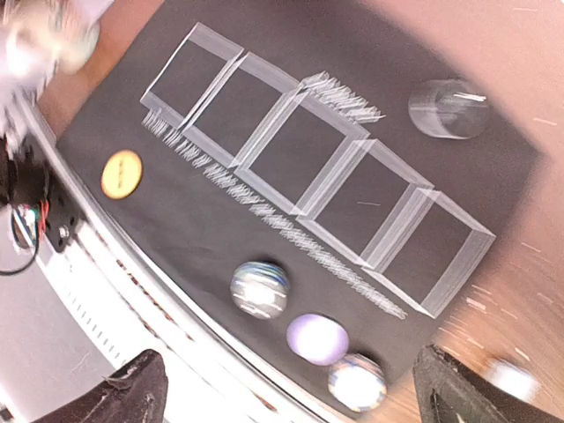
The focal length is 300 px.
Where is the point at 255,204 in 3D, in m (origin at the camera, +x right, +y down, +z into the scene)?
(-0.030, -0.005, 0.284)

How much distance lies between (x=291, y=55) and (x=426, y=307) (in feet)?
0.950

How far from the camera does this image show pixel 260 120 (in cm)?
28.8

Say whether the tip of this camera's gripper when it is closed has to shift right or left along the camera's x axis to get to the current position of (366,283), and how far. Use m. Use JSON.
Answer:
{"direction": "right", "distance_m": 0.073}

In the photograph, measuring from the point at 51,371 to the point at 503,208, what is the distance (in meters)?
0.622

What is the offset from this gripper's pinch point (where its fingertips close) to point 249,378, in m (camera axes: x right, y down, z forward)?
(-0.039, 0.121, 0.183)

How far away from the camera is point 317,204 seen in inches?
10.93

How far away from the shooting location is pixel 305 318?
270 mm

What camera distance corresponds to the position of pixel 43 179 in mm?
300

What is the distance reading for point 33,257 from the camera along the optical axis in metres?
0.302

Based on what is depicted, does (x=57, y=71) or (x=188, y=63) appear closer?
(x=188, y=63)

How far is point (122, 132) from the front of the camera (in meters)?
0.307

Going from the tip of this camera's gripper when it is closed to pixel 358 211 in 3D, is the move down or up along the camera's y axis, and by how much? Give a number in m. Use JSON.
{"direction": "up", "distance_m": 0.052}

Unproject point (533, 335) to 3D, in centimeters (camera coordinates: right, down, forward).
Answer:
(28.7, 14.6, 24.2)

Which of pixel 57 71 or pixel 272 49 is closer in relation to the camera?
pixel 272 49

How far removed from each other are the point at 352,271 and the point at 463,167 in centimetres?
15.3

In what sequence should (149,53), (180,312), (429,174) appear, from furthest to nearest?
1. (149,53)
2. (180,312)
3. (429,174)

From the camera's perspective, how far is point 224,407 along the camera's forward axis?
0.901ft

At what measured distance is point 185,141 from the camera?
0.297 m

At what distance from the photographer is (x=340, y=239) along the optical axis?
273mm

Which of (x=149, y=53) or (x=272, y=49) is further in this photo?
(x=149, y=53)

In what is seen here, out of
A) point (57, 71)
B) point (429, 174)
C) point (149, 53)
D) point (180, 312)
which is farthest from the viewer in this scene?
point (57, 71)

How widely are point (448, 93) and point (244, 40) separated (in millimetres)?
228

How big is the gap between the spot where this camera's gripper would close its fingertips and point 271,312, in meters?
0.167

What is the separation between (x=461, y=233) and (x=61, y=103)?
53.2 centimetres

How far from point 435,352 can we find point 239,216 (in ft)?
0.748

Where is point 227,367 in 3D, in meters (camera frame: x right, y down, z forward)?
(-0.061, 0.165, 0.279)
